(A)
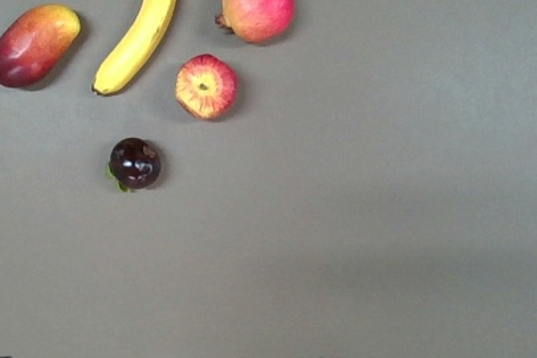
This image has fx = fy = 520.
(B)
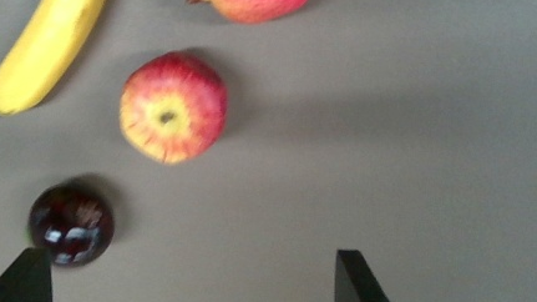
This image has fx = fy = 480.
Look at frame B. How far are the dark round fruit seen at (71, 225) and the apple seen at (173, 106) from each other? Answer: 11.7 cm.
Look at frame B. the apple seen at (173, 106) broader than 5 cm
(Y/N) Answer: Y.
